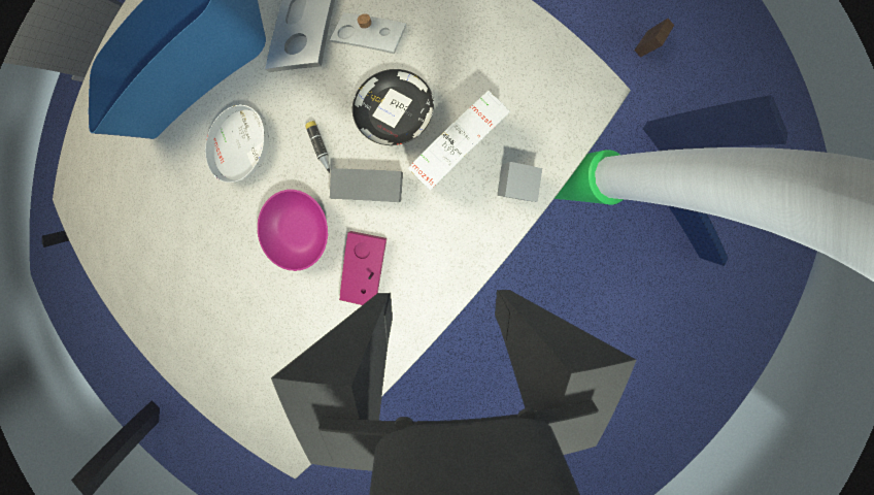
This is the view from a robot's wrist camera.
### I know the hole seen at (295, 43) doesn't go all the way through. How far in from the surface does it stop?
1.1 centimeters

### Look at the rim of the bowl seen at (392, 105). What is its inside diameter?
11.3 centimeters

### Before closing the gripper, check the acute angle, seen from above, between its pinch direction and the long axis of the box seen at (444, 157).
45°

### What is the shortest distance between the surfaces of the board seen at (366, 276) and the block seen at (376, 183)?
4.9 centimeters

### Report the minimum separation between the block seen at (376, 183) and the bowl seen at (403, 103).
3.5 centimeters

